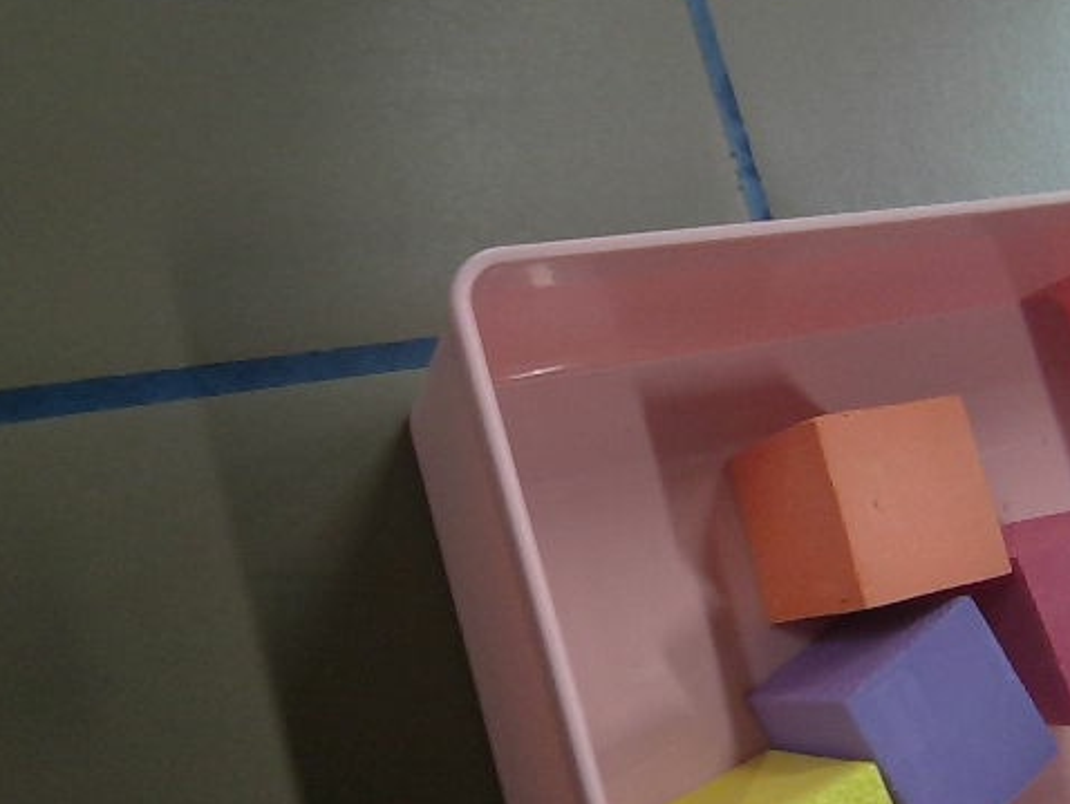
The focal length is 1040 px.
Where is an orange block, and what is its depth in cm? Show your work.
Pixel: (867, 502)
Edges: (748, 536), (985, 477)
Size in pixels = √((985 − 748)² + (536 − 477)²) = 244 px
Real size ≈ 8.3 cm
Distance from the camera = focal length × real size / size in pixels = 1040 × 8.3 / 244 = 35.4 cm
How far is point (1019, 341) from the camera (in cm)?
45.0
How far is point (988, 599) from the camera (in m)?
0.35
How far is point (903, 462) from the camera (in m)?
0.34
